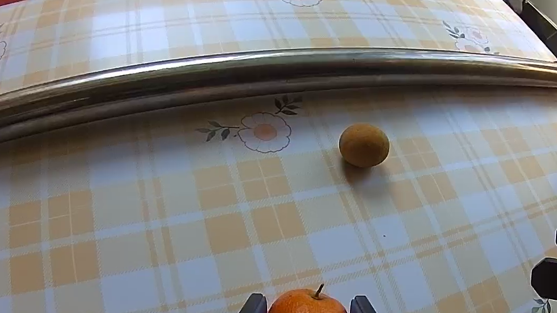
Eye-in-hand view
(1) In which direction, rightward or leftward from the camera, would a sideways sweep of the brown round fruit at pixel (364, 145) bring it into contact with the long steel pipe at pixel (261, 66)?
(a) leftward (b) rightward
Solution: (a)
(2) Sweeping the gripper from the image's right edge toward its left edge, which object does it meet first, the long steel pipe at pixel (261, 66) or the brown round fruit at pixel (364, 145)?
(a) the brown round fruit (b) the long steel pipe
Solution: (a)
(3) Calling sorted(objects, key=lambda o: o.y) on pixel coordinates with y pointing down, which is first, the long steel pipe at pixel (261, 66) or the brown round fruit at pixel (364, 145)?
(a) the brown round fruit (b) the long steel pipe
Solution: (b)
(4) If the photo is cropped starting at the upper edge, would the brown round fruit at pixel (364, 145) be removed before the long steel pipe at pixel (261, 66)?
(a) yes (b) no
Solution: (b)
